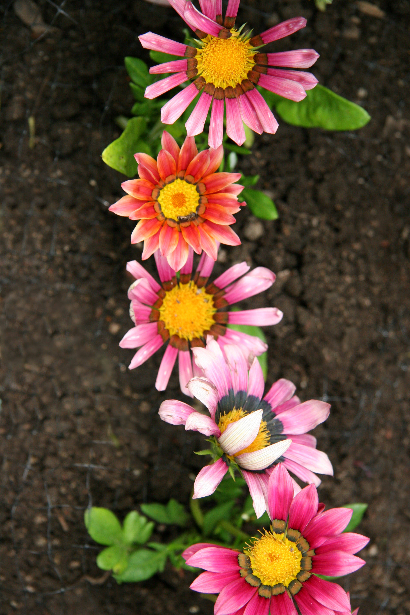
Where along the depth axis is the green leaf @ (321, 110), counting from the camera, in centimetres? about 32.2 centimeters
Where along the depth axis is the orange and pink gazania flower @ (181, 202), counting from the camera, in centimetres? about 27.3 centimeters
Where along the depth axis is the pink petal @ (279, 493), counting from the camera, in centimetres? about 24.7 centimeters
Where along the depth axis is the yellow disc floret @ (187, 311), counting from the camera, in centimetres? about 29.4 centimeters
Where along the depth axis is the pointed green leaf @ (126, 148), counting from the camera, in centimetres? about 28.5 centimeters
